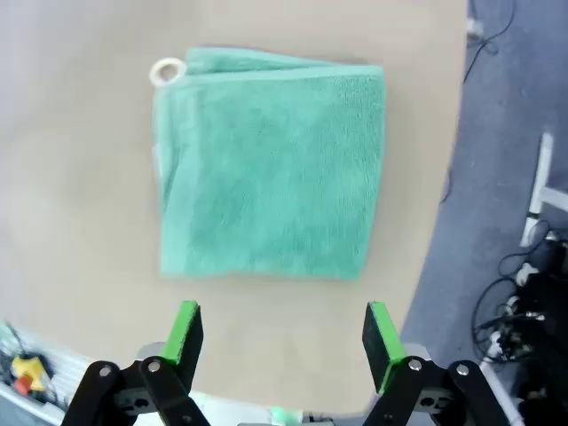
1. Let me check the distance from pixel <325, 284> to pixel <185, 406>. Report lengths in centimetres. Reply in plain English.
As the crow flies, pixel <325, 284> to pixel <185, 406> is 23 centimetres.
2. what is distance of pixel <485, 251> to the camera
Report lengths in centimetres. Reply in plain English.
In camera coordinates, pixel <485, 251> has a depth of 119 centimetres.
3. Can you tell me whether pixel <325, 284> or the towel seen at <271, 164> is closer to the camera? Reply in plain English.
Of pixel <325, 284> and the towel seen at <271, 164>, the one in front from the camera's view is the towel seen at <271, 164>.
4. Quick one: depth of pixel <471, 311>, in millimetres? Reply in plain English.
From the lens, pixel <471, 311> is about 1269 millimetres away.
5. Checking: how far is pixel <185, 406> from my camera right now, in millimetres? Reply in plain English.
Looking through the camera, pixel <185, 406> is about 75 millimetres away.
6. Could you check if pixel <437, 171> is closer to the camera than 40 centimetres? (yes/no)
yes
